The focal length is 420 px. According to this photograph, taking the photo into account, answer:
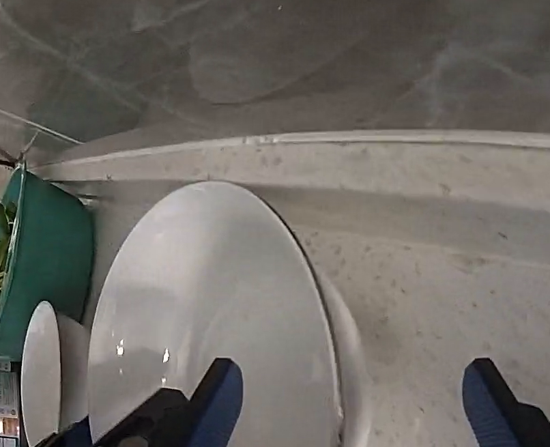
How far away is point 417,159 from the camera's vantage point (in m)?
0.15

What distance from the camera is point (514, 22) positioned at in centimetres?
8.0

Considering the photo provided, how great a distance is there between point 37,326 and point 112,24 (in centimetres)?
22.1

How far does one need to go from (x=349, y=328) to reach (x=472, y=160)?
75mm

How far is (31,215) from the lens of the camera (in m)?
0.29

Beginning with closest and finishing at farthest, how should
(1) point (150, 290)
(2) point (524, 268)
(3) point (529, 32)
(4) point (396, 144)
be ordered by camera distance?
(3) point (529, 32), (2) point (524, 268), (4) point (396, 144), (1) point (150, 290)

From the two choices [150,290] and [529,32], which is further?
[150,290]

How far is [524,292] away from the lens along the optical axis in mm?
112

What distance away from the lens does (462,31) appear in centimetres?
9.2

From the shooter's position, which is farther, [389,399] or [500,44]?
[389,399]

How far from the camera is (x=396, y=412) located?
0.419 feet

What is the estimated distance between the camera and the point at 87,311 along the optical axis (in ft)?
1.10

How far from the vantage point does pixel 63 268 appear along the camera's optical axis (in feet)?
1.03

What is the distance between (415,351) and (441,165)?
67 mm

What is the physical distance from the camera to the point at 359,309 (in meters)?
0.15

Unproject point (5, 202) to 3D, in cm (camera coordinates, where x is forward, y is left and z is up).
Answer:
(38.8, 29.6, 2.8)

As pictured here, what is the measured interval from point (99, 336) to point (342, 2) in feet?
0.63

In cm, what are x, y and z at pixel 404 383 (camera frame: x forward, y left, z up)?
(12.9, -4.3, -5.4)

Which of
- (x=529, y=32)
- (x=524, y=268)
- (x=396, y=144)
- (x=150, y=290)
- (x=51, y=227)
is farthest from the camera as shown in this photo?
(x=51, y=227)

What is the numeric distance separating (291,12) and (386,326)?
108mm

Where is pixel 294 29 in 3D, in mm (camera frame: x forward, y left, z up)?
(118, -4, 59)

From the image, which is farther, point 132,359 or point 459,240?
point 132,359
